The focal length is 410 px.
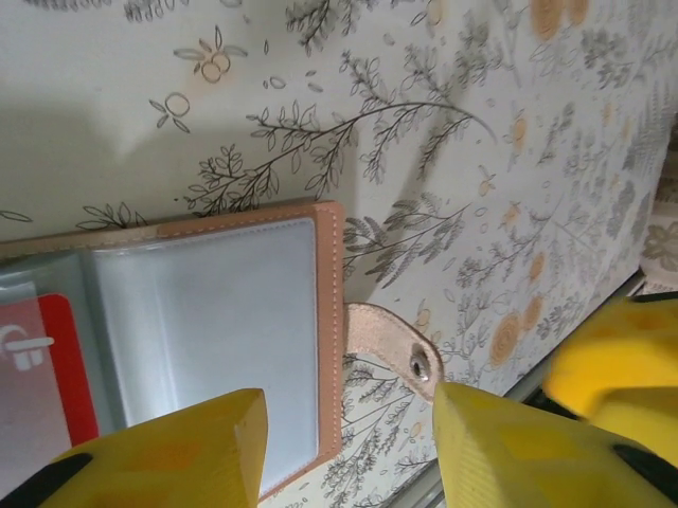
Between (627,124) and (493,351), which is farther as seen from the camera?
(627,124)

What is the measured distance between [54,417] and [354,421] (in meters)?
0.126

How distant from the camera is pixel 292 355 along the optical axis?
0.441 ft

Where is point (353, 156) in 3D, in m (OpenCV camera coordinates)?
(0.004, -0.035, 0.147)

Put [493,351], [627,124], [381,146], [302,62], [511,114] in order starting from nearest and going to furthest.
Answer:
1. [302,62]
2. [381,146]
3. [511,114]
4. [493,351]
5. [627,124]

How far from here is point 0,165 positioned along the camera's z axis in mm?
83

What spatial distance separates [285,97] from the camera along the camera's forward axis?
0.123 meters

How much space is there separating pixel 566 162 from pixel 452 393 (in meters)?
0.252

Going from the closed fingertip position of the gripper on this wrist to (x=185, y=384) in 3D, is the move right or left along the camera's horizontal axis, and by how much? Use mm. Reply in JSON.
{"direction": "left", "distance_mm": 44}

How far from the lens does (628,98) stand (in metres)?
0.336

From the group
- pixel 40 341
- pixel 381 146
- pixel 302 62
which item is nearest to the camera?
pixel 40 341

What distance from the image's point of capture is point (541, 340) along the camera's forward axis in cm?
33.5

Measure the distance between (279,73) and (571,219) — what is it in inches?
10.78

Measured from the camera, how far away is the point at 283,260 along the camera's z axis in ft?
0.406

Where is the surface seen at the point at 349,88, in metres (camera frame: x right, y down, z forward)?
(0.002, -0.056, 0.139)

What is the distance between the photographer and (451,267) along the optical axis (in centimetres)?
21.1

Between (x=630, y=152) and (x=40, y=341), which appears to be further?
(x=630, y=152)

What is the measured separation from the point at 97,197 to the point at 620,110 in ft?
1.244

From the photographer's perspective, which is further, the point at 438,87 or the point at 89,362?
the point at 438,87

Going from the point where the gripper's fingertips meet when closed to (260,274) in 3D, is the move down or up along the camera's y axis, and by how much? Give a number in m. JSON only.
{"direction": "up", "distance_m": 0.029}

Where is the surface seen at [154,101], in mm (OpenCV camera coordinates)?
(-46, -37, 99)

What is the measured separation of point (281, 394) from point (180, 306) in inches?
1.94

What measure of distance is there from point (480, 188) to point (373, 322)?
0.335 ft

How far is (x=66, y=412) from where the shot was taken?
0.089 meters

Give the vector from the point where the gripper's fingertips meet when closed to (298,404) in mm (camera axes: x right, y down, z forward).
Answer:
(-17, 17, 47)

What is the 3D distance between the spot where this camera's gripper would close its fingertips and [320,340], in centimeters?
5.0

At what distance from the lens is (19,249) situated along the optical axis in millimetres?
88
